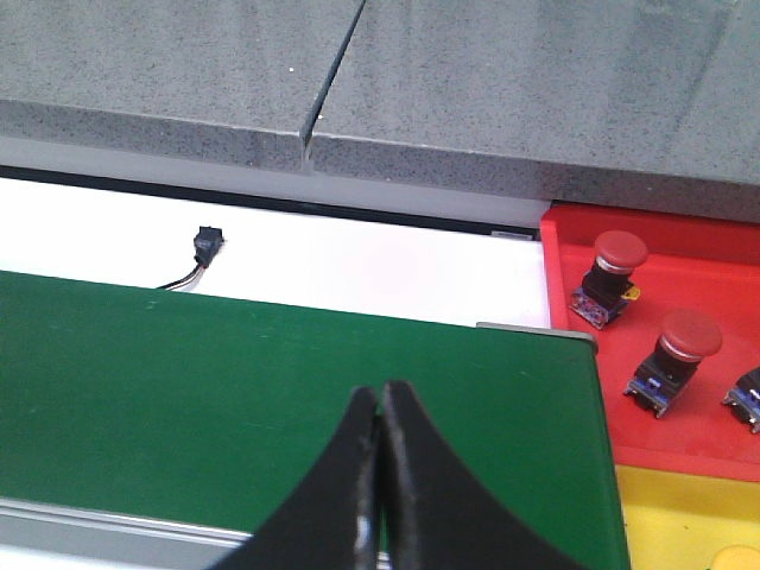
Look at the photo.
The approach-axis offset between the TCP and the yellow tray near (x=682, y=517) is 195 millimeters.
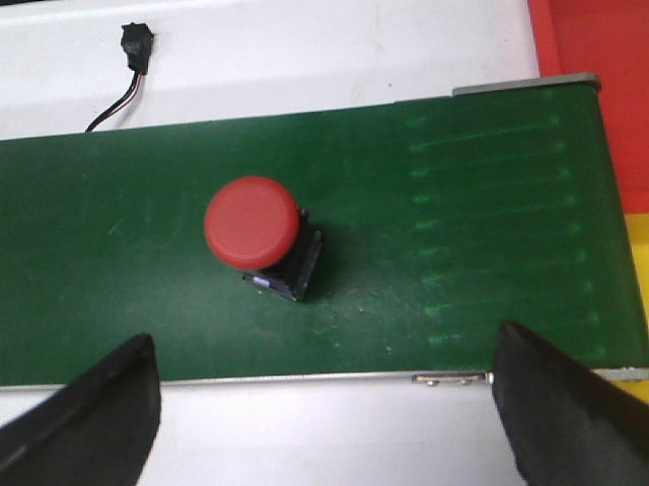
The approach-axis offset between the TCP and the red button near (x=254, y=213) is 90 millimeters.
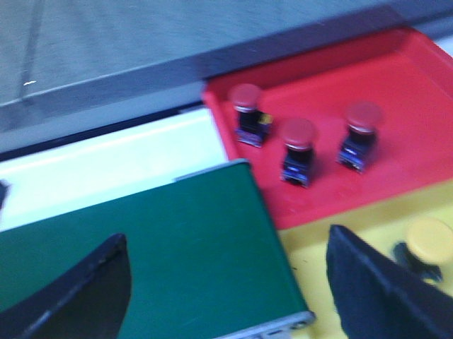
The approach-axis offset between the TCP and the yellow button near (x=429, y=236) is 136 millimeters.
